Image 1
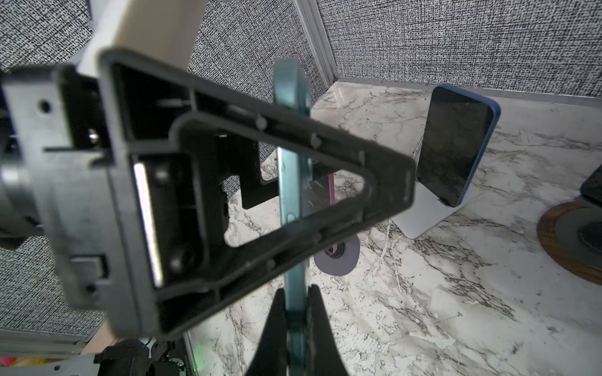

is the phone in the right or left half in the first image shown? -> right
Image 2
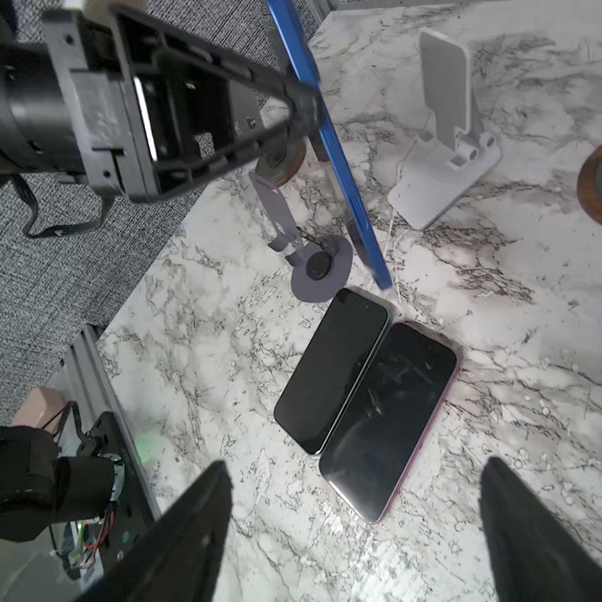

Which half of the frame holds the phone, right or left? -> right
